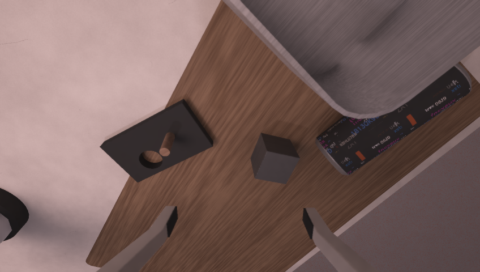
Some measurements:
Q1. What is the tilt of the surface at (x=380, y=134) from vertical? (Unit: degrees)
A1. ~69 degrees

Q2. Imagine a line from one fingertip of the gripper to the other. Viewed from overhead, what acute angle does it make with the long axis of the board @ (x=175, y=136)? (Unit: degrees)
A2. ~27 degrees

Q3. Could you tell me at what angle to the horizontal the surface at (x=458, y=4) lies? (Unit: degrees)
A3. ~90 degrees

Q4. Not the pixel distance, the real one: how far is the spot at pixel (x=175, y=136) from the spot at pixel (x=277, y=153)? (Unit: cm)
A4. ~10.9 cm

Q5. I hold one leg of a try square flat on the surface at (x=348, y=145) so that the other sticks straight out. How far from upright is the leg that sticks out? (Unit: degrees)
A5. ~42 degrees

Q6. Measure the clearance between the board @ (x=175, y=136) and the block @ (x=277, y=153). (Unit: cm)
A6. ~5.0 cm

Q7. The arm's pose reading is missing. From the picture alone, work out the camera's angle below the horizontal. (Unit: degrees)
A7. ~59 degrees

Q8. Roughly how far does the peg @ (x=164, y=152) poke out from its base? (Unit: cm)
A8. ~2.9 cm

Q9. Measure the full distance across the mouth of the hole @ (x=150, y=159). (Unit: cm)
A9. ~2.5 cm

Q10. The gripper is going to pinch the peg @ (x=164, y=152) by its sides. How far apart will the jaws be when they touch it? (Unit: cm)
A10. ~1.0 cm

